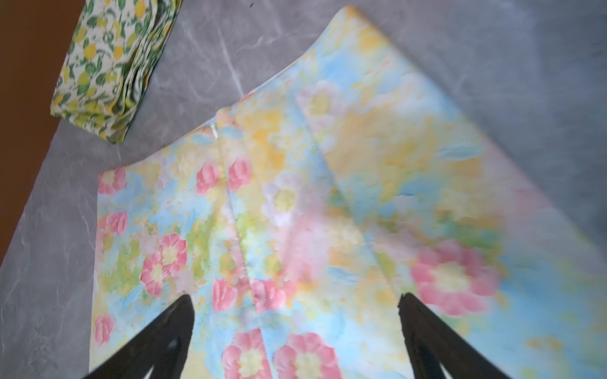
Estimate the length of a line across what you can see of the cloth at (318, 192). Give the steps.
Actual size: about 47.8 cm
Endpoints: (98, 193), (538, 192)
Apparent size = sqrt((538 - 98)^2 + (193 - 192)^2) = 440 px
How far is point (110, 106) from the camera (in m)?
0.289
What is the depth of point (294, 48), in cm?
24.4
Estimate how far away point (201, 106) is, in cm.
27.2
